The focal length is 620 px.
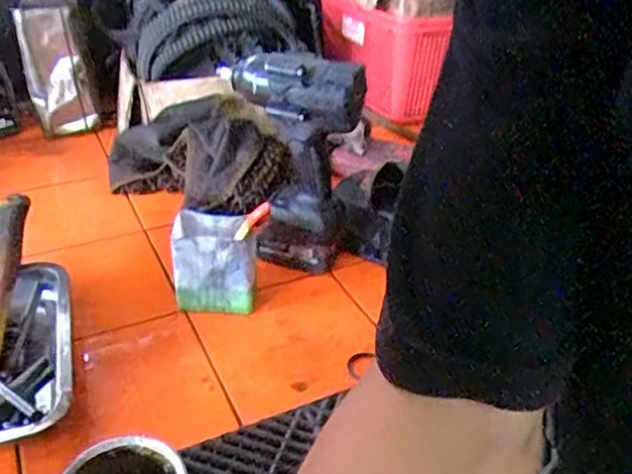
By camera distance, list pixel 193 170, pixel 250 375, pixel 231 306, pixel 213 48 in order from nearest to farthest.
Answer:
pixel 250 375 → pixel 231 306 → pixel 193 170 → pixel 213 48

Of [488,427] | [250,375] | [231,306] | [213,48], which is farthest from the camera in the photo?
[213,48]

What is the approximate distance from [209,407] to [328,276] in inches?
10.36

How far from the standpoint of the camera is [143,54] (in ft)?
3.650

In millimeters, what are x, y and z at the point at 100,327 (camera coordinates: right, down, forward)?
(-258, 109, 739)

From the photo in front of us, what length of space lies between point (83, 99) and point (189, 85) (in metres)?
0.285

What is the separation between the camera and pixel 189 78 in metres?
1.101

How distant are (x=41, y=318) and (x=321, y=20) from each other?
39.75 inches

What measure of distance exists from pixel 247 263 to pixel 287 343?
104 millimetres

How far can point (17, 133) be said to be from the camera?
117.3 centimetres

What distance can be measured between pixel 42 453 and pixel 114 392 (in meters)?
0.093

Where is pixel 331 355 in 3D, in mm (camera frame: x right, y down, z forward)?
(18, 136, 706)

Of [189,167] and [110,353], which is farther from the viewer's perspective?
[189,167]

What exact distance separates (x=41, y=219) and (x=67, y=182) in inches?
2.92

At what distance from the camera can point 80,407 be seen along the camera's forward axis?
625mm

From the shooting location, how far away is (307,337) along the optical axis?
0.732 meters

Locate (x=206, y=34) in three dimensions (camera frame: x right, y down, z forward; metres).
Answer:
(-0.193, -0.358, 1.091)

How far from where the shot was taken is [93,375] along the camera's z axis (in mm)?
662

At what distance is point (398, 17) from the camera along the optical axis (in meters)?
1.183

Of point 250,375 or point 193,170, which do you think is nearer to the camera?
point 250,375

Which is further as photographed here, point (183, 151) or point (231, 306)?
point (183, 151)

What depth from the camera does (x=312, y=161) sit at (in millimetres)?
771

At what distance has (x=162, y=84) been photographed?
1091 millimetres
